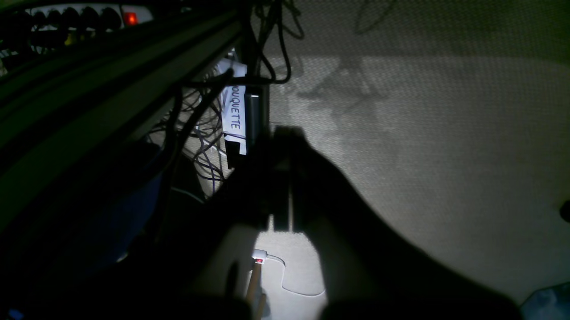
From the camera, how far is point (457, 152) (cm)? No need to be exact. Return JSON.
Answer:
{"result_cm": 50}
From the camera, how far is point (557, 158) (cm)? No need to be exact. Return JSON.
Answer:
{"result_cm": 49}
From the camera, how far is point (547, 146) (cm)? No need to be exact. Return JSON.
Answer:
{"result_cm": 48}
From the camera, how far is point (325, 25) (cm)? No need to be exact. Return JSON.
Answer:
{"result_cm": 40}
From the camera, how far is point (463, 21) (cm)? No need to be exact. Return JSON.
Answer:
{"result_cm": 38}
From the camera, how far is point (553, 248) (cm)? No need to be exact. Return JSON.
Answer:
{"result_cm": 64}
